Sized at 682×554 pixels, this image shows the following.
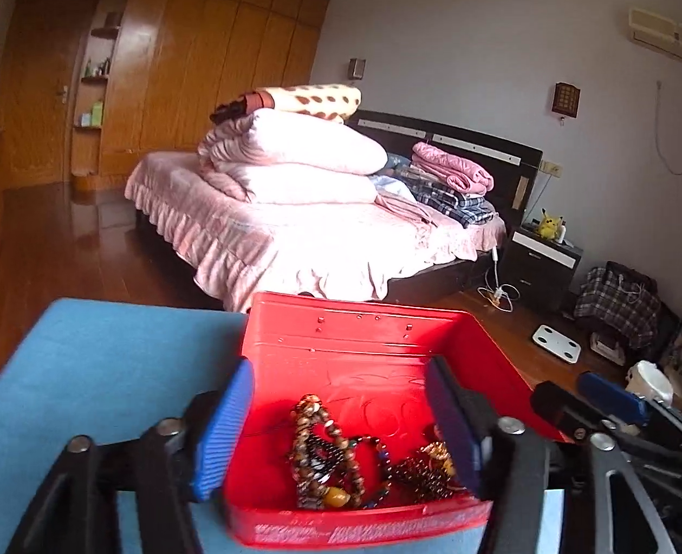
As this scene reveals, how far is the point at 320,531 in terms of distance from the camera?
0.478ft

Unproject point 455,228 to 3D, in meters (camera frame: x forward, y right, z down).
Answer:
(1.596, 0.575, -0.244)

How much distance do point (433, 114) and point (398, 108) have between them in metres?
0.379

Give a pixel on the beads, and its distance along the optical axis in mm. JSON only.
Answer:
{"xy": [320, 453], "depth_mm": 216}

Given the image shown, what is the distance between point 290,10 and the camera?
9.310 ft

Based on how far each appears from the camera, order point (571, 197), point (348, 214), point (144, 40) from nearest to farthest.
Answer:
point (348, 214), point (571, 197), point (144, 40)

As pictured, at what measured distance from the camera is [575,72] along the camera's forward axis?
5.383 feet

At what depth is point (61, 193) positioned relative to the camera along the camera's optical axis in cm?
226.3

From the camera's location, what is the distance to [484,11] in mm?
1963

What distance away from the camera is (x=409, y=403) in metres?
0.315

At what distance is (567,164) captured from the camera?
6.188ft

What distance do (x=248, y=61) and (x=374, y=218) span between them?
2866 mm

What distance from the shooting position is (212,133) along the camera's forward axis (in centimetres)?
117.6

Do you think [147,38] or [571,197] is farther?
[147,38]

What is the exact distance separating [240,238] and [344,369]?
692 mm

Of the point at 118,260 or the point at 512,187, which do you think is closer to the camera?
the point at 118,260

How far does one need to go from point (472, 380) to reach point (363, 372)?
12.2 centimetres

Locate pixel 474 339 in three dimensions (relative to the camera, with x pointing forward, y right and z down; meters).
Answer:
(0.349, 0.150, 0.070)
